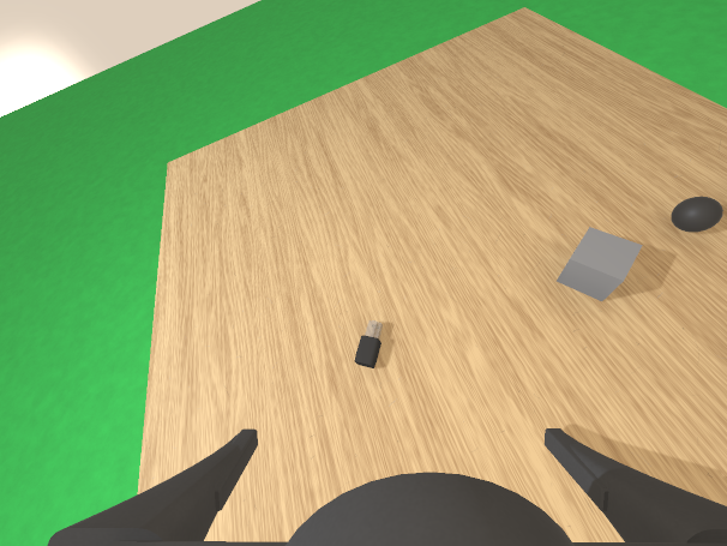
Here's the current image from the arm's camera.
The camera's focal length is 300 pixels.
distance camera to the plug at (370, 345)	25 cm.
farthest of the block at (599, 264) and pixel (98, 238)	Pixel (98, 238).
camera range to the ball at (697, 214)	23 cm.
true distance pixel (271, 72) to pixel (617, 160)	265 cm.
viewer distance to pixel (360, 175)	38 cm.
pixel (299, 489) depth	22 cm.
